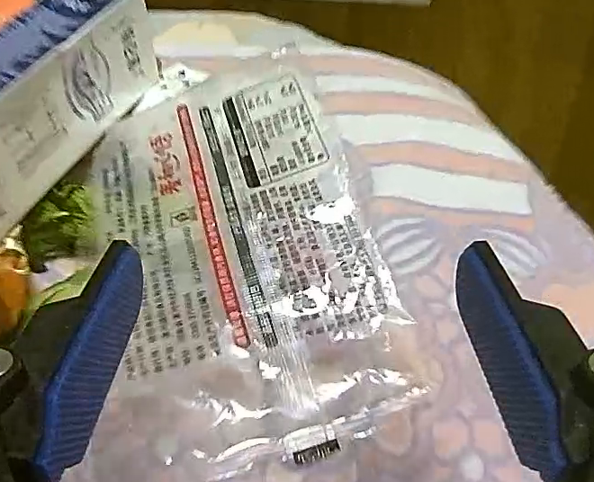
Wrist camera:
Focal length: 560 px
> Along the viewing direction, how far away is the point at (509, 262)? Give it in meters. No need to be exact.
0.21 m
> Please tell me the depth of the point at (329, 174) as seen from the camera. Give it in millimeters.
194 mm
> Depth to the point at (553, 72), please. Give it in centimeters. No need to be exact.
37 cm
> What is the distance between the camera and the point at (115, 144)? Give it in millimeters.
217 mm
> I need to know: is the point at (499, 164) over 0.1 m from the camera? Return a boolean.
true
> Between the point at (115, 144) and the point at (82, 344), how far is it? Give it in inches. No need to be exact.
6 in
